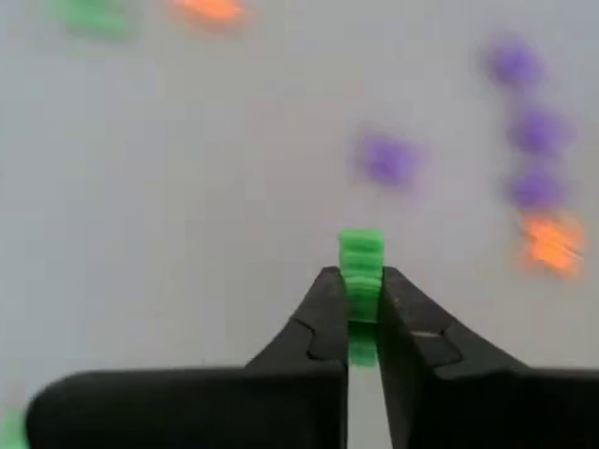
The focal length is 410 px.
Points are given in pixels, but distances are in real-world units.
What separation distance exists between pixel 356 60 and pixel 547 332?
146 mm

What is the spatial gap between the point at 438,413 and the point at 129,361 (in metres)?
0.155

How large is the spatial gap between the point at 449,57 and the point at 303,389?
0.184 m

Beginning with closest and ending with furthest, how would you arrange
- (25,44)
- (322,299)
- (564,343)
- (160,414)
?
(160,414), (322,299), (564,343), (25,44)

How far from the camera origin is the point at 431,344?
0.064m

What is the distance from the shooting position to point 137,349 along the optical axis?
178mm

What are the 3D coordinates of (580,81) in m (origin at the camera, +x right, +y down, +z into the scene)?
(0.128, -0.065, 0.176)

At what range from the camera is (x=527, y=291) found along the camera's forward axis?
169mm

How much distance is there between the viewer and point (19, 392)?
17.9 centimetres

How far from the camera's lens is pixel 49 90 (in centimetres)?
19.0

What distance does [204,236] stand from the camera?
0.181 m

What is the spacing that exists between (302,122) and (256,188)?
0.036 metres

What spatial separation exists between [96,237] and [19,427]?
0.086 m

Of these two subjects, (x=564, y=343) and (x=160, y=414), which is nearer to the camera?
(x=160, y=414)

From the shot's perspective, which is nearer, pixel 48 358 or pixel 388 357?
pixel 388 357

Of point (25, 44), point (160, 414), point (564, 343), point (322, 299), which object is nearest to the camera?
point (160, 414)

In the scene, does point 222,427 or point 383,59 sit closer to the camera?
point 222,427

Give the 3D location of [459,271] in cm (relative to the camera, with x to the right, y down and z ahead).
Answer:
(6.9, 2.0, 17.2)

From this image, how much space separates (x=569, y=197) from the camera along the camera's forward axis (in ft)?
0.564

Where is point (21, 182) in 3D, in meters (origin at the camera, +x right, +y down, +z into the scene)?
(-0.123, -0.019, 0.187)

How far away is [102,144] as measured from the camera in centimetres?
18.7

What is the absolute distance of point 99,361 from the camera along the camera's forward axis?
0.178m

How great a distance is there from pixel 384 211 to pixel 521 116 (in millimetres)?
75
